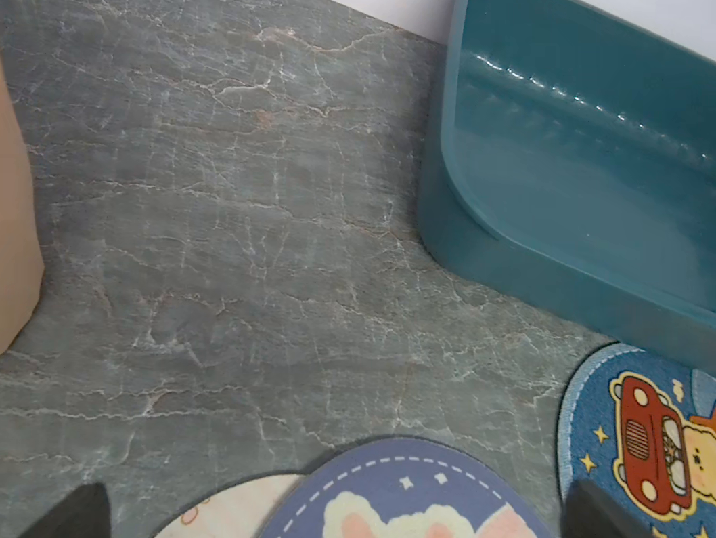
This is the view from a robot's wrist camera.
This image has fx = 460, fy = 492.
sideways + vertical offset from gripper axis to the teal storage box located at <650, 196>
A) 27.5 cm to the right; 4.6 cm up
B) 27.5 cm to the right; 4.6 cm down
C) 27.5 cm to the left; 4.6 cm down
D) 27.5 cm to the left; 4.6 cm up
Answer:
B
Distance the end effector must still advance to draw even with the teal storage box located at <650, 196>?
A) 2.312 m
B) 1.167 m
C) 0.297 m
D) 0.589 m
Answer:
C
